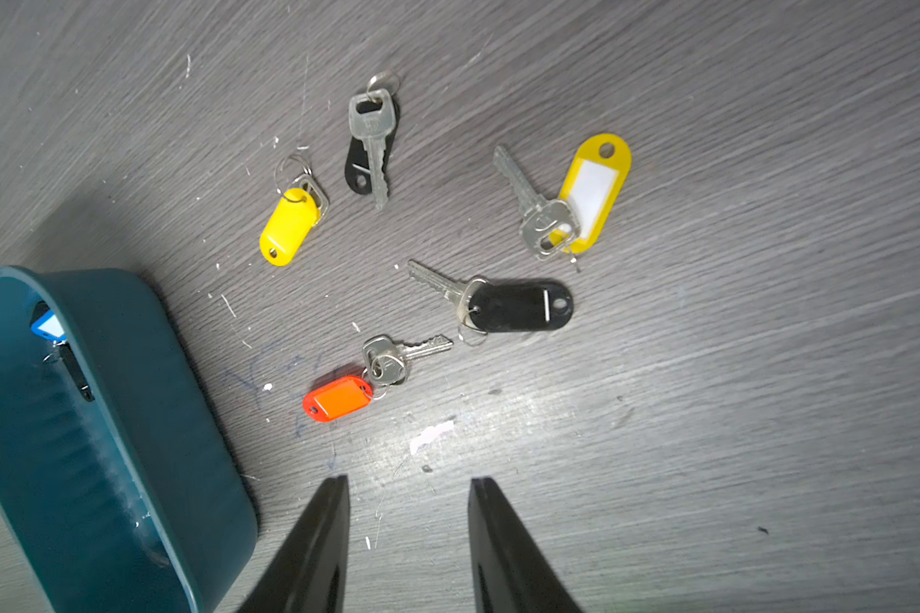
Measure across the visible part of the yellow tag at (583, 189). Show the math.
Actual size ≈ 2.2 cm
Endpoints: (565, 181), (613, 203)
Size in the image = √((613 − 565)² + (203 − 181)²) = 53 px
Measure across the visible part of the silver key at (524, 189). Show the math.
Actual size ≈ 5.4 cm
Endpoints: (497, 146), (562, 249)
Size in the image = √((562 − 497)² + (249 − 146)²) = 122 px
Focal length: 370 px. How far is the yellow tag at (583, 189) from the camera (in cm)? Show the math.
Depth = focal length × actual size ÷ size in the image = 370 × 2.2 ÷ 53 = 15.4 cm
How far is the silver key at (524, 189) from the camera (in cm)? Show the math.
Depth = focal length × actual size ÷ size in the image = 370 × 5.4 ÷ 122 = 16.4 cm
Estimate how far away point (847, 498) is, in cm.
15.6
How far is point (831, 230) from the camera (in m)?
0.142
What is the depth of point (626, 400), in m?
0.179
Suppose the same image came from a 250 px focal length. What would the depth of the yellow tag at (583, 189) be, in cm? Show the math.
Depth = focal length × actual size ÷ size in the image = 250 × 2.2 ÷ 53 = 10.4 cm
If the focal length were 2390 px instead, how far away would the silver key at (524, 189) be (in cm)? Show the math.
Depth = focal length × actual size ÷ size in the image = 2390 × 5.4 ÷ 122 = 105.8 cm
